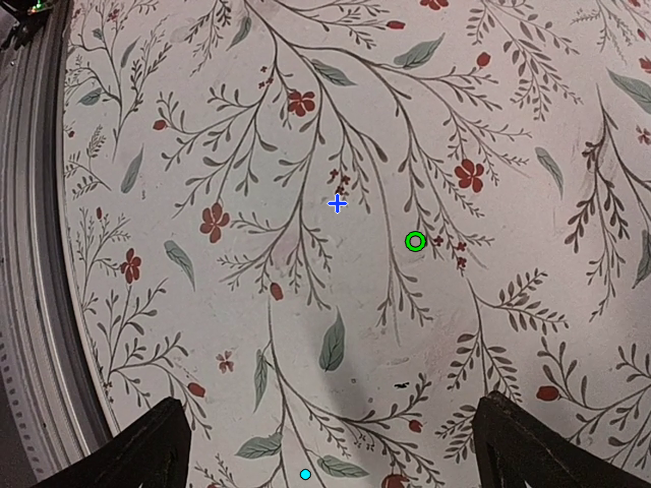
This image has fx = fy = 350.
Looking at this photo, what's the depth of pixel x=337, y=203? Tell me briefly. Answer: Depth: 152 mm.
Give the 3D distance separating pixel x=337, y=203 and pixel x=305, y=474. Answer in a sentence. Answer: I'd say 130 mm.
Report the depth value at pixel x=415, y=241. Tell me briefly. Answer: Roughly 142 mm.
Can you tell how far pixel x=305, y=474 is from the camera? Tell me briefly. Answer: About 141 mm from the camera.
